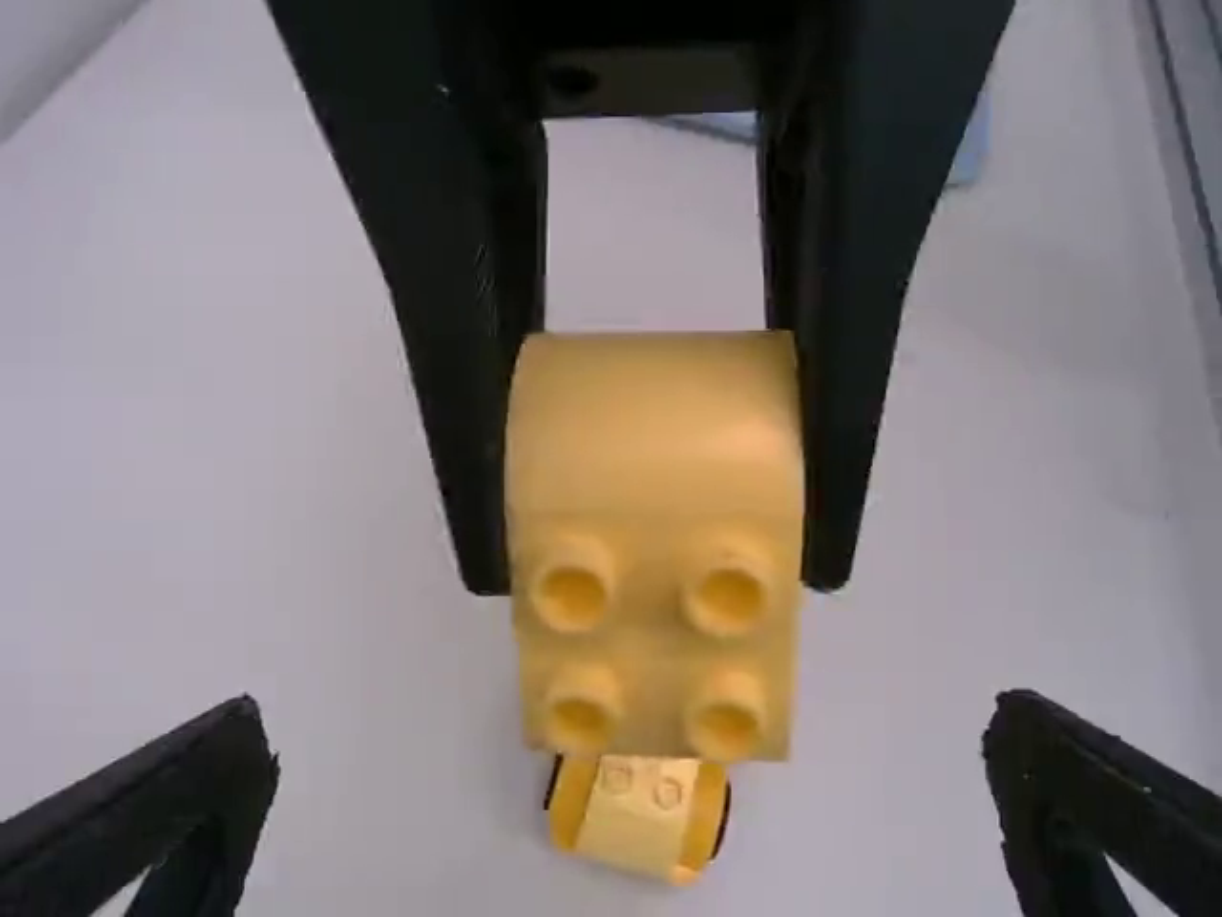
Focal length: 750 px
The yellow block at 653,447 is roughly 3.0 centimeters across.
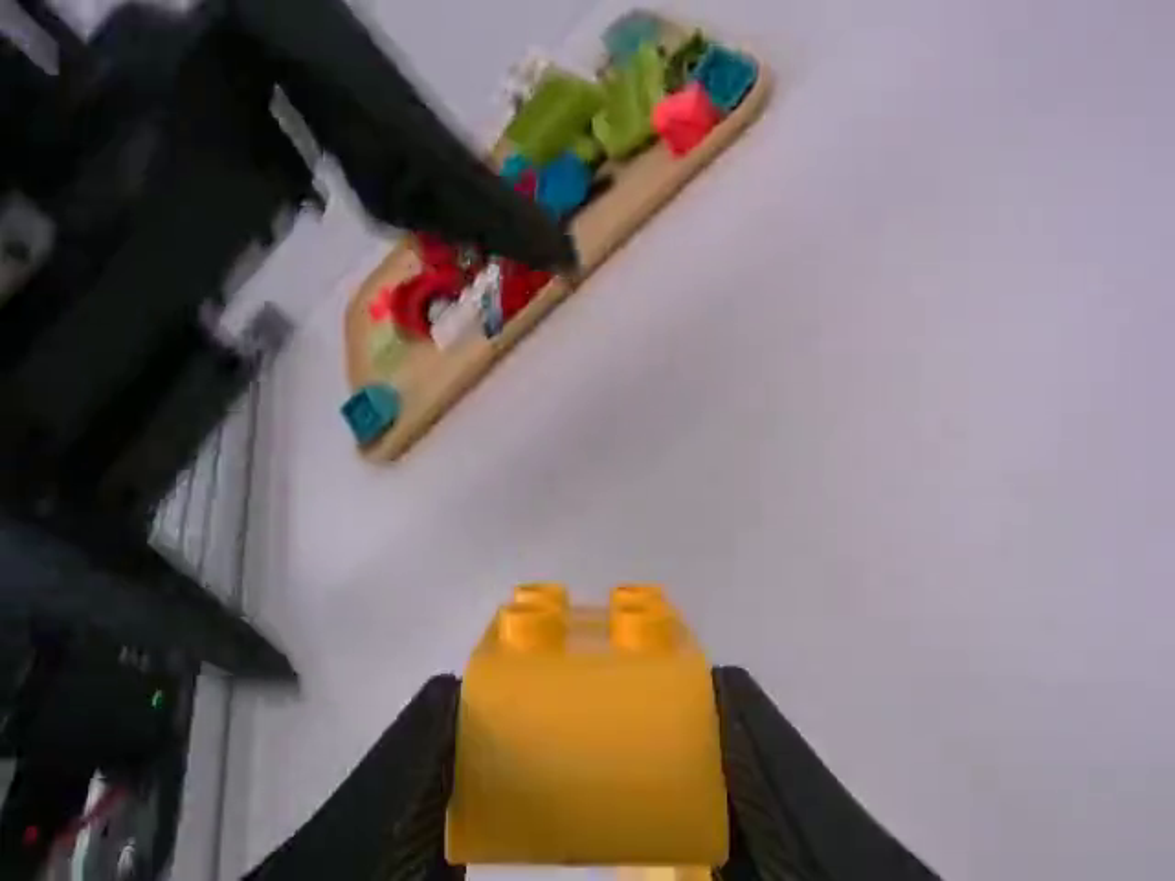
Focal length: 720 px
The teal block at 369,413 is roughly 4.3 centimeters across.
